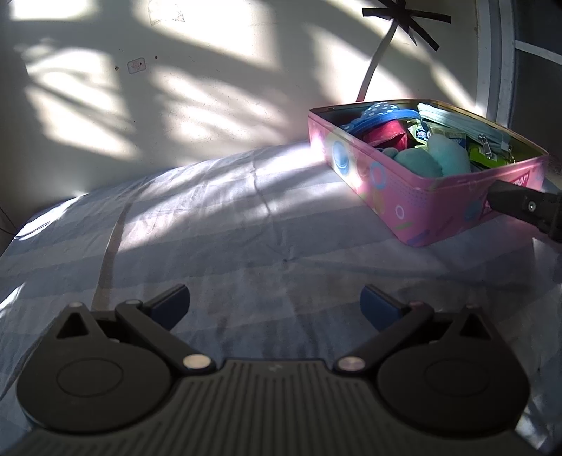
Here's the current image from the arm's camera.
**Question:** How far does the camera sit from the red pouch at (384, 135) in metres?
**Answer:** ~0.348 meters

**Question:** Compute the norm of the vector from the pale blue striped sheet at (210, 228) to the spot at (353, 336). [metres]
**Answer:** ~0.194 meters

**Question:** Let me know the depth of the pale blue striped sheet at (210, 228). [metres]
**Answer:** ~0.291 meters

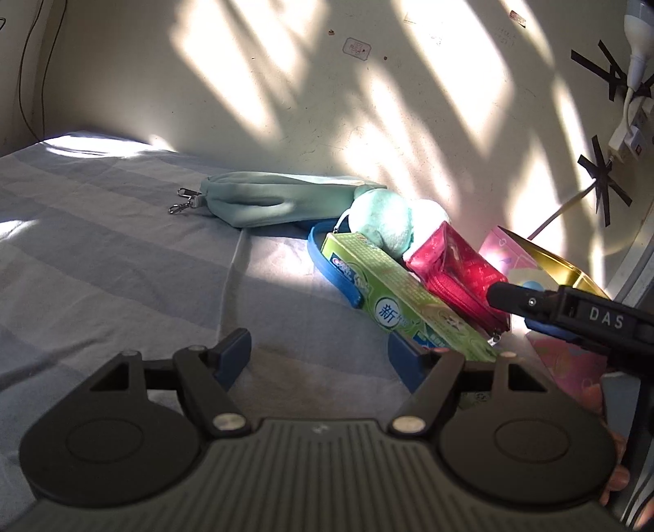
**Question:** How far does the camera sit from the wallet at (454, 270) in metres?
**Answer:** ~0.213 meters

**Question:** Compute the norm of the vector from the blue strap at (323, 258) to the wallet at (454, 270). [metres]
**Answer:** ~0.104 meters

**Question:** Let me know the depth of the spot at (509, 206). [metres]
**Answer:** ~0.420 meters

